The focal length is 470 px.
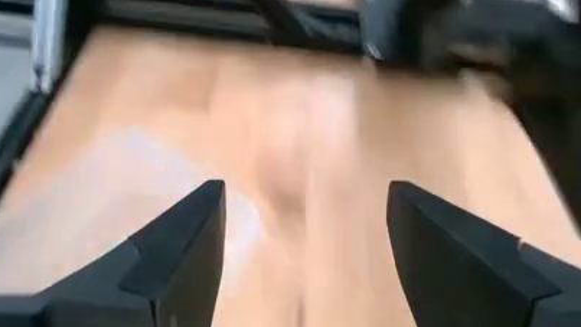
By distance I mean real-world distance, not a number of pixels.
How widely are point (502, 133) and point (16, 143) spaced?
1.465 ft

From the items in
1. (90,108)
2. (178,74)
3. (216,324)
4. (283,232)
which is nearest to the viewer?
(216,324)

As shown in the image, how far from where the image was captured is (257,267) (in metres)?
0.341

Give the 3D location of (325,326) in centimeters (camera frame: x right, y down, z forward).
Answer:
(2.2, 10.9, 32.3)

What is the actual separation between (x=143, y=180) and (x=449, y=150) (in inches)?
10.93

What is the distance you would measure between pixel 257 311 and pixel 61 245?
146 mm

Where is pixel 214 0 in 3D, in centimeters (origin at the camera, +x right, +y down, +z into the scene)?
(-8.6, -18.2, 50.4)

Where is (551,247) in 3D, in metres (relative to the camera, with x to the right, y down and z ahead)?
(0.210, 0.067, 0.394)

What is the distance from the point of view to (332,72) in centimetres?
49.0

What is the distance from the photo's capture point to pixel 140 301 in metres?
0.060

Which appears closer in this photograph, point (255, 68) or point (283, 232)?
point (283, 232)

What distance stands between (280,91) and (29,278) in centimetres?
27.1

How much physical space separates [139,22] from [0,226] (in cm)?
25.6

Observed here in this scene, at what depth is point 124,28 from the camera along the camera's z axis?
1.592ft

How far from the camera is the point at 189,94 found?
0.439m

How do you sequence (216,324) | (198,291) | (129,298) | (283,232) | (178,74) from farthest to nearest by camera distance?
(178,74) → (283,232) → (216,324) → (198,291) → (129,298)

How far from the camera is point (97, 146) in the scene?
38.3cm

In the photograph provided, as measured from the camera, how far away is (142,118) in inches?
16.15

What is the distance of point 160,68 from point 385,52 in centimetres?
23.3

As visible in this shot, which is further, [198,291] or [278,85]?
[278,85]

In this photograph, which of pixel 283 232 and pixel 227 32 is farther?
pixel 227 32

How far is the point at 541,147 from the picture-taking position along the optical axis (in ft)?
0.747

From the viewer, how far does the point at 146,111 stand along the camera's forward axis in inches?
16.38
